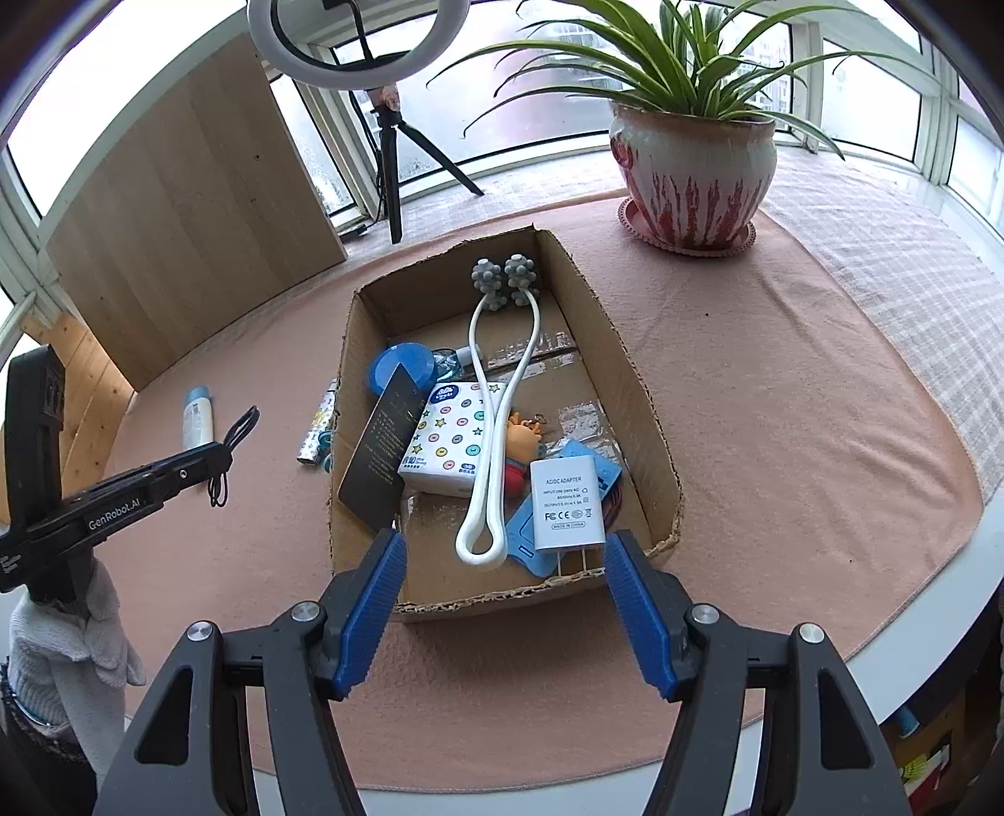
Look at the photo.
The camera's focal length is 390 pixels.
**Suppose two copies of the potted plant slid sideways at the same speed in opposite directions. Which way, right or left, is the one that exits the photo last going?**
Left.

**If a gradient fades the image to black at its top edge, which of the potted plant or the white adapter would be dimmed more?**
The potted plant.

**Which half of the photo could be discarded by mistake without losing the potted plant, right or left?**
Left.

